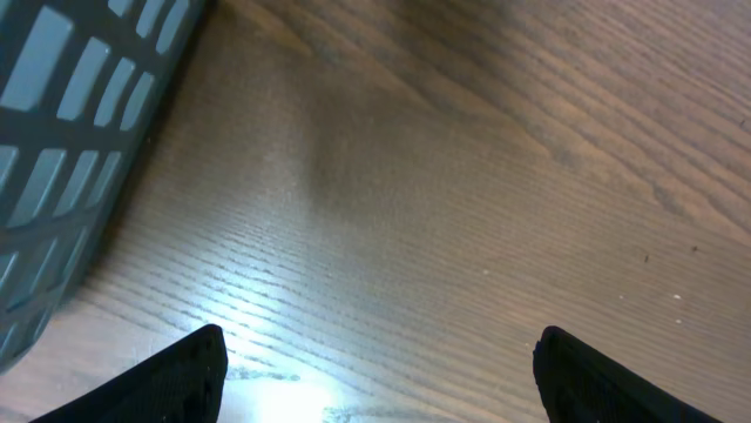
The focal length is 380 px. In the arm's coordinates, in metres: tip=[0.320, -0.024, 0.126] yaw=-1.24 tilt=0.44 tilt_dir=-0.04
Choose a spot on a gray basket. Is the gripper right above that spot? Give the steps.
Gray basket: pixel (53, 141)
Spot straight below the gripper: (338, 255)
Gap right in the picture ≈ -0.094 m
Gap up in the picture ≈ 0.053 m
Picture right, in the arm's axes = (cos(yaw), sin(yaw)) = (cos(-1.24), sin(-1.24)) = (0.325, -0.946)
Picture up, in the arm's axes = (-sin(yaw), cos(yaw)) = (0.946, 0.325)
Move = gap right × picture right + gap up × picture up = -0.094 × (0.325, -0.946) + 0.053 × (0.946, 0.325) = (0.020, 0.106) m
New position = tip + move = (0.320, -0.024) + (0.020, 0.106) = (0.340, 0.082) m
Length of the move = √(0.020² + 0.106²) = 0.108 m
Lined up (within 0.02 m)? 0.108 ≥ 0.02, so no
